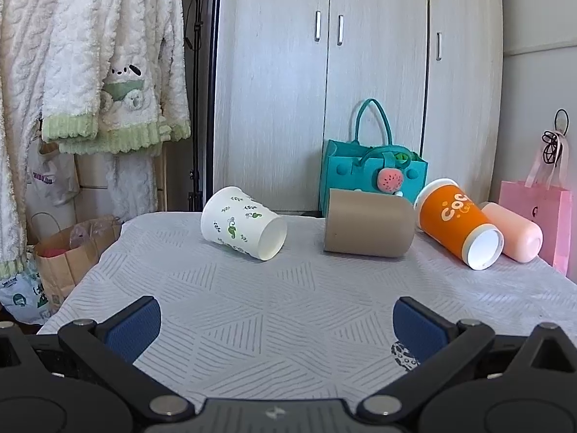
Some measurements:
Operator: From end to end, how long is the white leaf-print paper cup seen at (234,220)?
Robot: 97 millimeters
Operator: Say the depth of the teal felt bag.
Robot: 936 millimeters
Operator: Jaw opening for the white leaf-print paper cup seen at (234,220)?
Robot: 58 millimeters
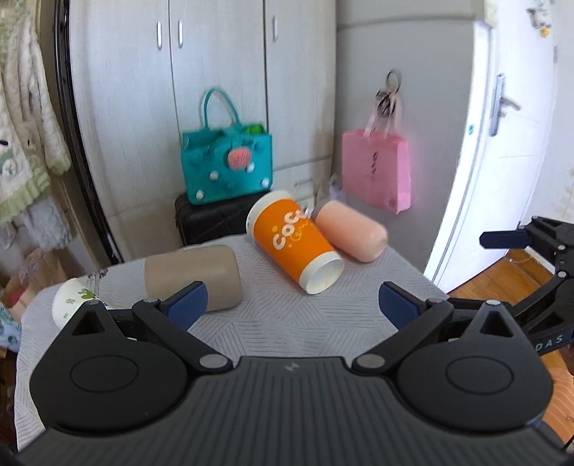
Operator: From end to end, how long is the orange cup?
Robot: 151 millimeters
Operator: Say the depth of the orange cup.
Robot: 343 millimeters
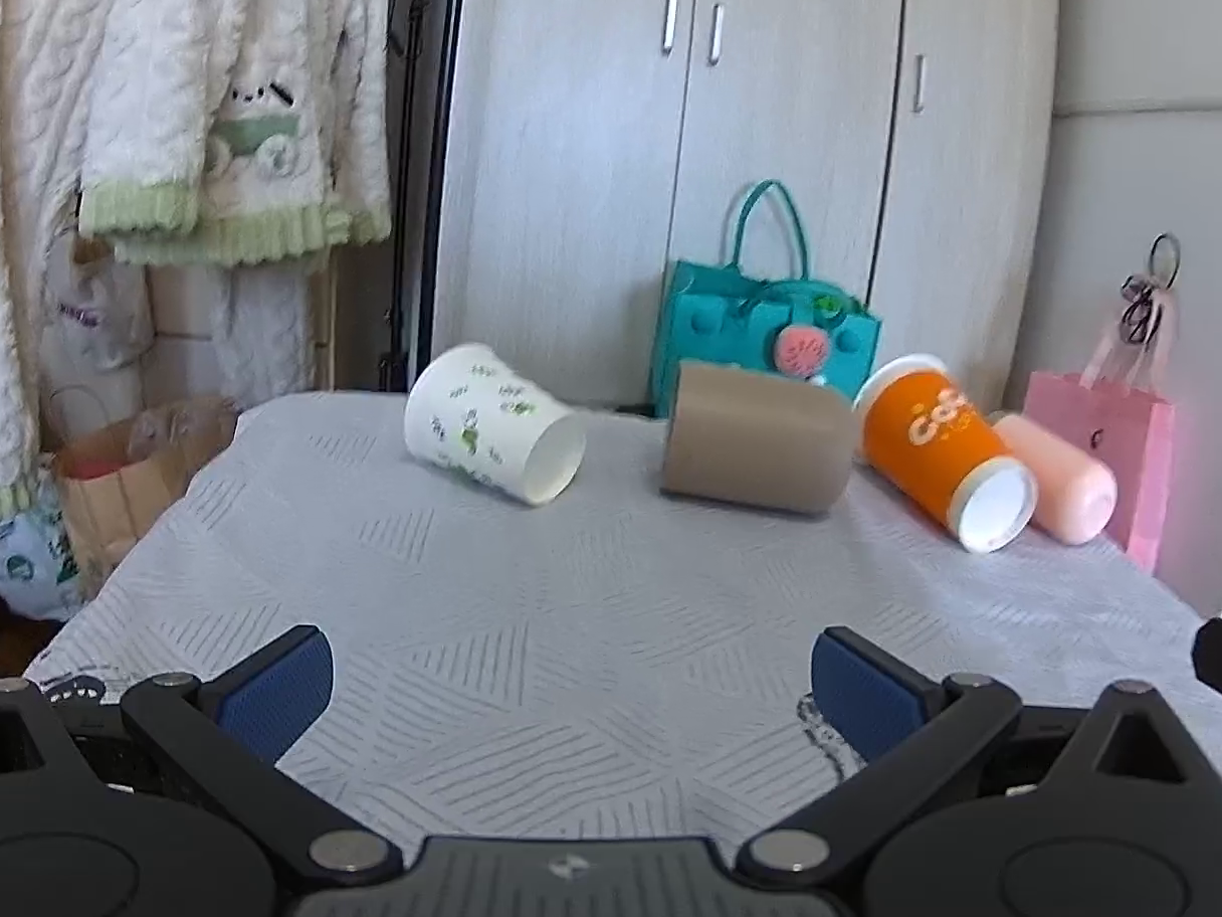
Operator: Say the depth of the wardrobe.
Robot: 951 millimeters
